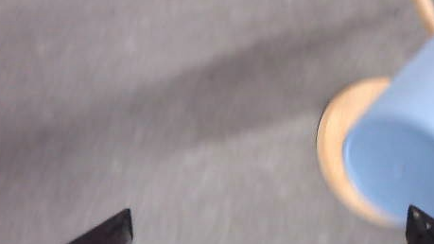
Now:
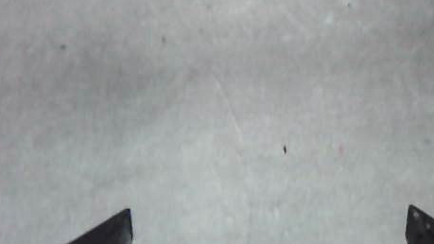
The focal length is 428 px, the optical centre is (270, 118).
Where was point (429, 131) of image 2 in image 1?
out of view
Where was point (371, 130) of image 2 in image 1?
out of view
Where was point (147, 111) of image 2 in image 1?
out of view
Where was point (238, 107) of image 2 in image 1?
out of view
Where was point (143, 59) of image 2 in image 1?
out of view
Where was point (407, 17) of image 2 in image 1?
out of view
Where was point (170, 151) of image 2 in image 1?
out of view
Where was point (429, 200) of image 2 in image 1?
out of view
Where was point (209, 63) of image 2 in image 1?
out of view
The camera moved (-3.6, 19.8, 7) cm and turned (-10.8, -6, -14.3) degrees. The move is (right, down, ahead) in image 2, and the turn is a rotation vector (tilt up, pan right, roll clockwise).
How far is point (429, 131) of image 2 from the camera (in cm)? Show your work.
Same point in image 1: out of view, so can't triangulate
Depth: about 34.2 cm
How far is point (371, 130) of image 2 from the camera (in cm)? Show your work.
Same point in image 1: out of view, so can't triangulate
Depth: about 33.9 cm
